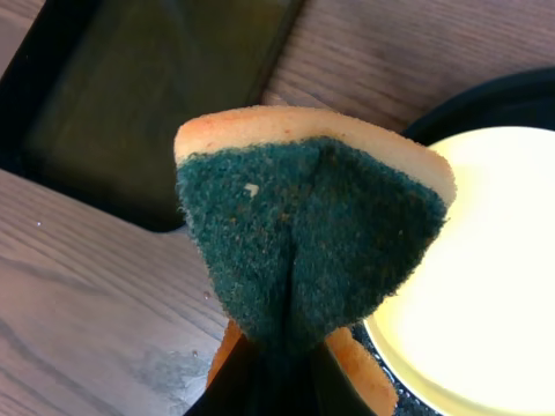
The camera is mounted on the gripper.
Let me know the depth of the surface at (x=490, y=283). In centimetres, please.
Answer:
23.7
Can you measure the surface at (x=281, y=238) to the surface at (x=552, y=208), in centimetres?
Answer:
23.8
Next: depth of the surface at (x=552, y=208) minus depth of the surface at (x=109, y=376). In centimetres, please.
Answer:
-3.6
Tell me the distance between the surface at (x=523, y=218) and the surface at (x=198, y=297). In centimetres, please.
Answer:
22.5
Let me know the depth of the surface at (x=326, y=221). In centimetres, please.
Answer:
6.8
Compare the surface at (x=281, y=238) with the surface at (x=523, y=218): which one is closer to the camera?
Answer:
surface at (x=281, y=238)
